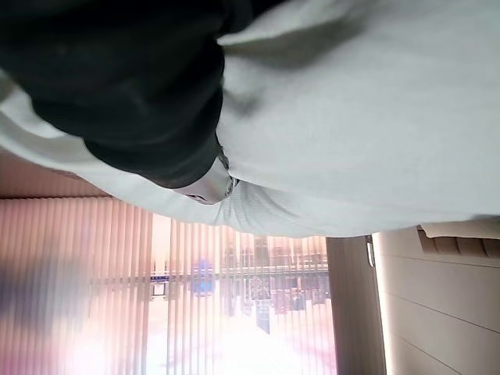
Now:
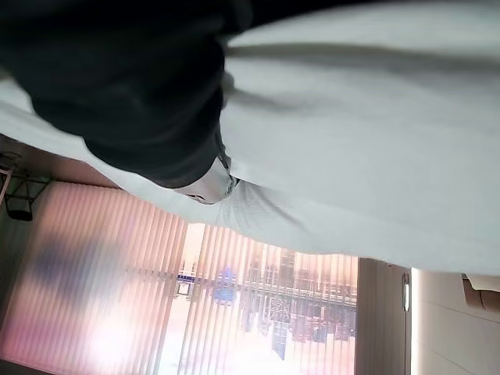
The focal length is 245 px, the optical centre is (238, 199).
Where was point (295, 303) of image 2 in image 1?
[273, 279]
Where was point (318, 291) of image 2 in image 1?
[292, 264]
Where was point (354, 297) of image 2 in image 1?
[325, 263]
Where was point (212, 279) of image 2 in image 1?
[188, 273]
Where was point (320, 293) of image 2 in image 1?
[295, 265]
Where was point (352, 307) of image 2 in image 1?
[325, 272]
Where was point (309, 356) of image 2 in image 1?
[292, 325]
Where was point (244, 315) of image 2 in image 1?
[226, 301]
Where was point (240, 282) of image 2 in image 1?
[217, 271]
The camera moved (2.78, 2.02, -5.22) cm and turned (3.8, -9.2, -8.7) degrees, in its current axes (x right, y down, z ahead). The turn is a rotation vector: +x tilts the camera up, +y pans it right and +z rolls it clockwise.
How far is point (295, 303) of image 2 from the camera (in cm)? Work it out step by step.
In image 1: (273, 279)
Lens distortion: small
Corrected for the turn = (273, 279) rotated by (-3.8, 9.2, 8.7) degrees = (301, 308)
Disparity in x = 301 - 295 = 6 px, too small to triangulate
Estimated depth: about 178.4 cm
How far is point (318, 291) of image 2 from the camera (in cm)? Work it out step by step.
In image 1: (292, 264)
Lens distortion: small
Corrected for the turn = (292, 264) rotated by (-3.8, 9.2, 8.7) degrees = (324, 296)
Disparity in x = 324 - 318 = 6 px, too small to triangulate
Estimated depth: about 178.9 cm
